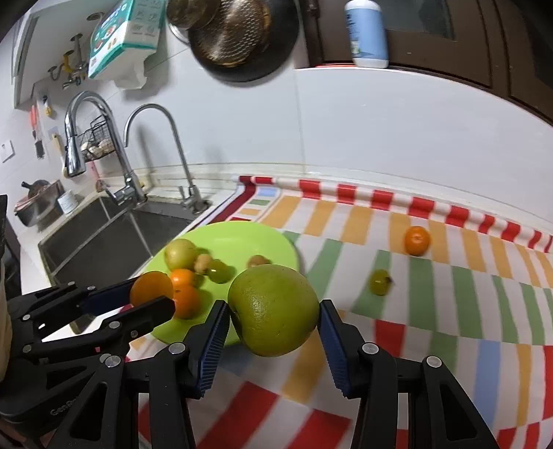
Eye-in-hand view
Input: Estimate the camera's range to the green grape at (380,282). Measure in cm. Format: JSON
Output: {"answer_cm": 22.5}
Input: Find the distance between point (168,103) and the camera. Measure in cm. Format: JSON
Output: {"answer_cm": 46.8}
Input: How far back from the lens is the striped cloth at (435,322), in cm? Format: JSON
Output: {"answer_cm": 18.8}
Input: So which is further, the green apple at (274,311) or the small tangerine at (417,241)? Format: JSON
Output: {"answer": "small tangerine"}
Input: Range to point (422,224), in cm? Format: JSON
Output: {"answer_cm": 33.2}
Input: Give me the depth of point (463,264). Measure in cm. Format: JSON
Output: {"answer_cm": 24.4}
